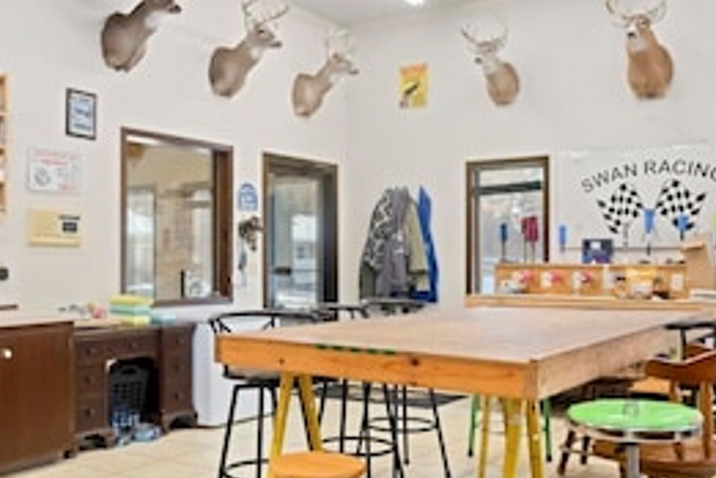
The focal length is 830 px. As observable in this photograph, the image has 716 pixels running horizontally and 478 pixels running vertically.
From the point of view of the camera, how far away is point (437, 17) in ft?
27.7

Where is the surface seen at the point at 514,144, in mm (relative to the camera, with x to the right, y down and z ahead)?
(1433, -876, 7993)

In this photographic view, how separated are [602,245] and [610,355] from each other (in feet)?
14.8

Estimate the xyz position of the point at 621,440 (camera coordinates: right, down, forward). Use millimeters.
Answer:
(762, 595, 2492)

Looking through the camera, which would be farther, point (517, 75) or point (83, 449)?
point (517, 75)

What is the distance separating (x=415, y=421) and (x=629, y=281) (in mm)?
2113

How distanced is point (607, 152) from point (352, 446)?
3.69 meters

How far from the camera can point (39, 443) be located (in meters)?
4.81

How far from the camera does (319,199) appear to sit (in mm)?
8824

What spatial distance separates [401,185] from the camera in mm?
8625

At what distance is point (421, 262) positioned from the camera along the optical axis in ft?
27.5

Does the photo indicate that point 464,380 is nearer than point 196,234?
Yes

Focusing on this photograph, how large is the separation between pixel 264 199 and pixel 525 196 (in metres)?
2.47

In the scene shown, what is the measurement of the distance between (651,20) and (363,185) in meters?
3.14

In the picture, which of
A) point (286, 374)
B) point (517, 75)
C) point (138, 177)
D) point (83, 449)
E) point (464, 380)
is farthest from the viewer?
point (517, 75)

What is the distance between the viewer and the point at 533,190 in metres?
8.02

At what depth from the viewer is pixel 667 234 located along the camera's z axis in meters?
7.22

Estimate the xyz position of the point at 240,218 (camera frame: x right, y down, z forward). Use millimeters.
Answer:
(-1096, -180, 7491)

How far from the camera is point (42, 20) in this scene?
564 centimetres

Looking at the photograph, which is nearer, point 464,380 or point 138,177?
point 464,380

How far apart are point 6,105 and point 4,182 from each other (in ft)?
1.67

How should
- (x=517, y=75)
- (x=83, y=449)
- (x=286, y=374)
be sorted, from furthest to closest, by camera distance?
(x=517, y=75)
(x=83, y=449)
(x=286, y=374)

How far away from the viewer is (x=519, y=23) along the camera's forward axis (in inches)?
314
